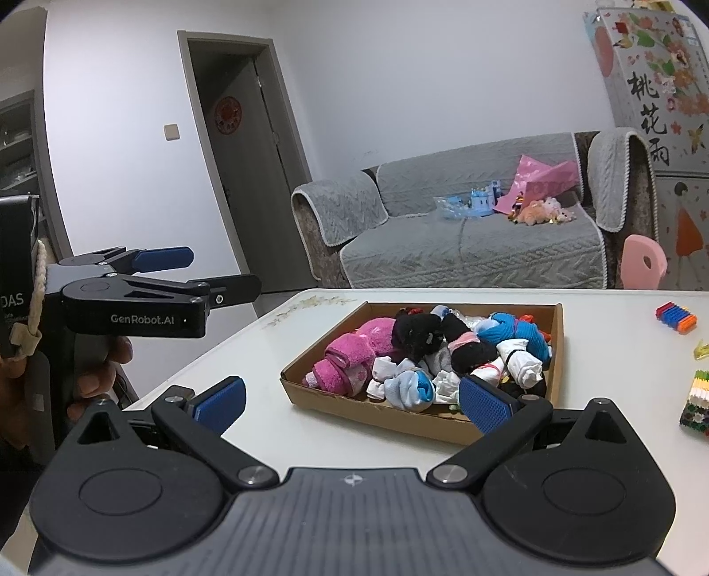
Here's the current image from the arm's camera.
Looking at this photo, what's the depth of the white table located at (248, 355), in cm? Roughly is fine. Somewhere near 61 centimetres.
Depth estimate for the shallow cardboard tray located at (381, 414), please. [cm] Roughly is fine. I'd estimate 32 centimetres.
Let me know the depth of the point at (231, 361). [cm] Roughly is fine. Its depth is about 61 centimetres.
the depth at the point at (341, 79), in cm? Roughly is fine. It's 177 centimetres away.
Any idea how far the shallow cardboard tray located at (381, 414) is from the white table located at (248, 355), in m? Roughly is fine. Around 0.38 metres.
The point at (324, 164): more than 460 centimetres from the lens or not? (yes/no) no
